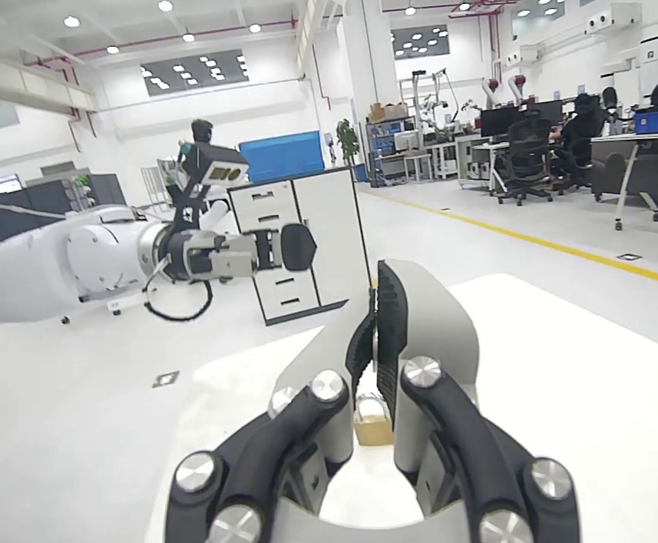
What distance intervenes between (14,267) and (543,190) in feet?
17.262

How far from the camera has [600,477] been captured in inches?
11.45

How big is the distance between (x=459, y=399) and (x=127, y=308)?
416.7 centimetres

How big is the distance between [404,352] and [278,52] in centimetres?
827.5

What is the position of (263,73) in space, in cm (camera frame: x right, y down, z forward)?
(-122.6, -376.7, 717.8)

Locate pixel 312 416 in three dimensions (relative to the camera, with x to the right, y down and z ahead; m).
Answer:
(-0.004, 0.034, 0.086)

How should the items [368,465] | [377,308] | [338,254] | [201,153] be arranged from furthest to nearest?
[338,254] > [201,153] > [368,465] > [377,308]

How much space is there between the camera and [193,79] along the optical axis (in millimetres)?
6925

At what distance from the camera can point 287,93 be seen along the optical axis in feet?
23.572

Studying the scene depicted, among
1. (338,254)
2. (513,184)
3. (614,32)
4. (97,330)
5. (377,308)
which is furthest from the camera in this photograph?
(614,32)

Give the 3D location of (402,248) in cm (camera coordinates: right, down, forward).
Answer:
(73.1, -22.5, 360.5)

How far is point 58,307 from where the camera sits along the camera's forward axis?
47.4 centimetres

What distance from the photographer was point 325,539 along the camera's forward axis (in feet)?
0.207

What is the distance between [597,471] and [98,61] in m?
8.781

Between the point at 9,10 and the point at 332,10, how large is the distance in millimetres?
4825

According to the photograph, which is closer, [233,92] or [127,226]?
[127,226]

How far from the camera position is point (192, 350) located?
2520 mm

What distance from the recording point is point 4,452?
1.847 m

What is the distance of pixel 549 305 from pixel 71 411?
8.225 ft

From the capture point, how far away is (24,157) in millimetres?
6450

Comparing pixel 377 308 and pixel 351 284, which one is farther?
pixel 351 284

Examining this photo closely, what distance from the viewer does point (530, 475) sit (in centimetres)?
7.1

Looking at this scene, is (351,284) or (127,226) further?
(351,284)
